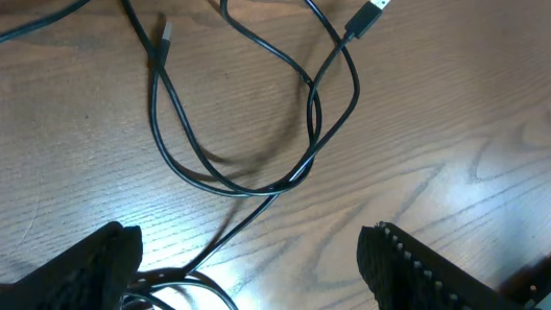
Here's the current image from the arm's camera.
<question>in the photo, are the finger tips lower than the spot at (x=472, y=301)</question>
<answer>No.</answer>
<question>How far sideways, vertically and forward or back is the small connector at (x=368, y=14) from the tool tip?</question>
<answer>It needs 9 cm to the right, 3 cm up and 20 cm forward.</answer>
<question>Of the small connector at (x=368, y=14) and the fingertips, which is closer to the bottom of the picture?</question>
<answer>The fingertips are nearer the bottom of the picture than the small connector at (x=368, y=14).</answer>
